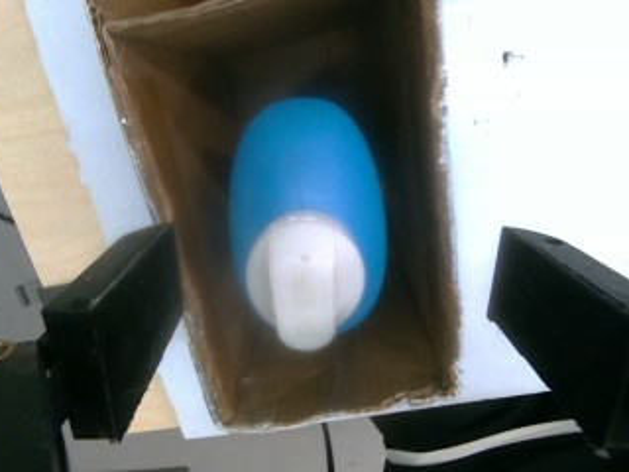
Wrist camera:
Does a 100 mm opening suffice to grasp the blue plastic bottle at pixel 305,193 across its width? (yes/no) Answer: yes
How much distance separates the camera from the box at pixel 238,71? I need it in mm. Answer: roughly 278 mm
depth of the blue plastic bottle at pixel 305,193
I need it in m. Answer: roughly 0.126 m
